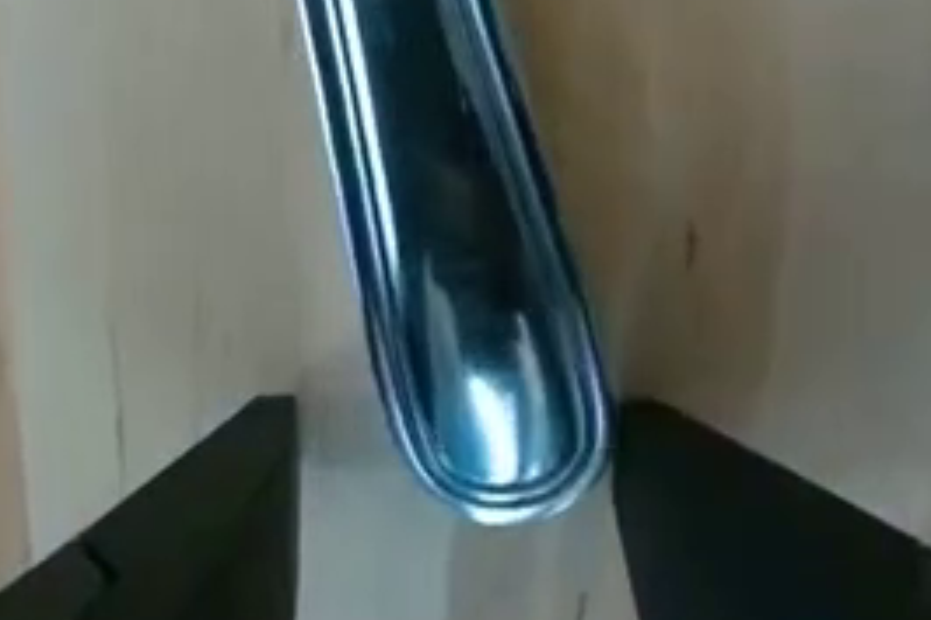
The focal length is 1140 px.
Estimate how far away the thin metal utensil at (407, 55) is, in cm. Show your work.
Physical size: about 1.4 cm
Edges: (317, 80), (502, 29)
Size in the image = sqrt((502 - 317)^2 + (80 - 29)^2) = 192 px
Depth = focal length * physical size / size in the image = 1140 * 1.4 / 192 = 8.3 cm
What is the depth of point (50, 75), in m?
0.083
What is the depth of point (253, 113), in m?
0.083
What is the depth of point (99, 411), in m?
0.095
